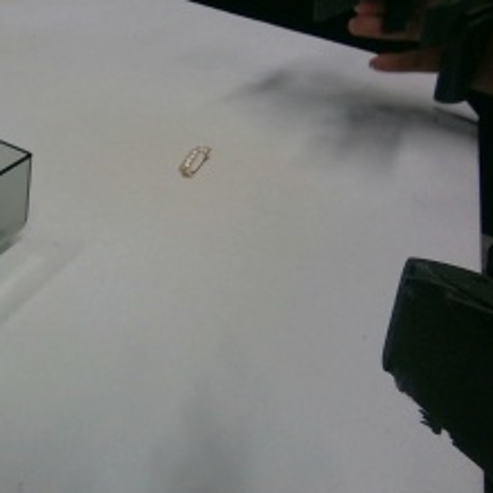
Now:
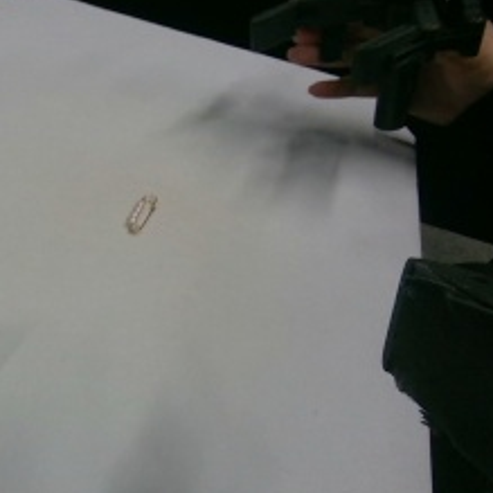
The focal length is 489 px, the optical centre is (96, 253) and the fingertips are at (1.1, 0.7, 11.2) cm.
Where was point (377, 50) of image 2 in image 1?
[449, 8]
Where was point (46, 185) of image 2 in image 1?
[104, 131]
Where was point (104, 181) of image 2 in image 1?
[160, 132]
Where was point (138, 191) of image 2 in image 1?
[192, 143]
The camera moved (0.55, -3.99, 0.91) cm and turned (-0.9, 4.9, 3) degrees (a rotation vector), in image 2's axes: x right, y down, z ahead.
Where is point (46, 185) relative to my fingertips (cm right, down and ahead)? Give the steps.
In image 1: (104, 131)
Lens distortion: small
Corrected for the turn = (104, 131) rotated by (0.9, -4.9, -3) degrees = (55, 123)
Disparity in y = 123 - 185 = -62 px
Pixels from centre = 123 - 253 = -130 px
Depth = (focal length * move down - pixels from centre * move ahead) / disparity = (489 * (-3.99) - (-130) * 0.91) / (-62) = (-1951.11 - (-118.3)) / (-62) = -1832.81 / (-62) = 29.6 cm
Right of the camera = (x - centre x) * depth / focal length = (46 - 96) * 29.6 / 489 = -3.0 cm
Down from the camera = (y - centre y) * depth / focal length = (185 - 253) * 29.6 / 489 = -4.1 cm
Offset = (right, down, depth) - fingertips = (-3.0, -4.1, 29.6) - (1.1, 0.7, 11.2) = (-4.1, -4.8, 18.4) cm
Between the fingers? no
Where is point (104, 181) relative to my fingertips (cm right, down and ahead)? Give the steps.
In image 1: (160, 132)
Lens distortion: small
Corrected for the turn = (160, 132) rotated by (0.9, -4.9, -3) degrees = (111, 123)
Disparity in y = 123 - 181 = -58 px
Pixels from centre = 123 - 253 = -130 px
Depth = (focal length * move down - pixels from centre * move ahead) / disparity = (489 * (-3.99) - (-130) * 0.91) / (-58) = (-1951.11 - (-118.3)) / (-58) = -1832.81 / (-58) = 31.6 cm
Right of the camera = (x - centre x) * depth / focal length = (104 - 96) * 31.6 / 489 = 0.5 cm
Down from the camera = (y - centre y) * depth / focal length = (181 - 253) * 31.6 / 489 = -4.7 cm
Offset = (right, down, depth) - fingertips = (0.5, -4.7, 31.6) - (1.1, 0.7, 11.2) = (-0.6, -5.4, 20.4) cm
Between the fingers? no
